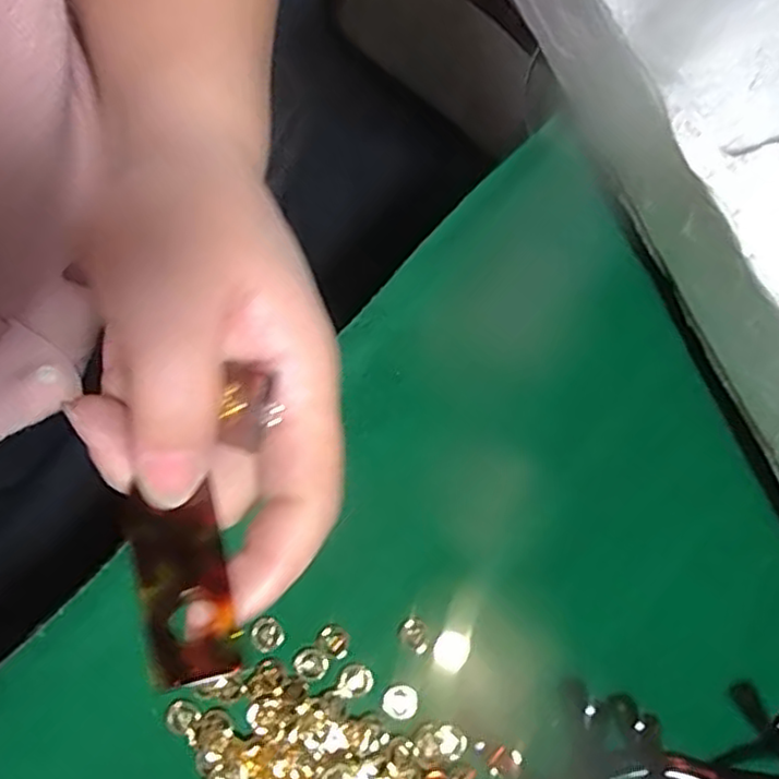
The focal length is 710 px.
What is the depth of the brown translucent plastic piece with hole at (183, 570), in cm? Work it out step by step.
Edge pixels: (135, 489), (174, 689)
Real span ≈ 4.7 cm
Span in the image = √((174 - 135)² + (689 - 489)²) = 204 px
Depth = focal length × real span / span in the image = 710 × 4.7 / 204 = 16.4 cm
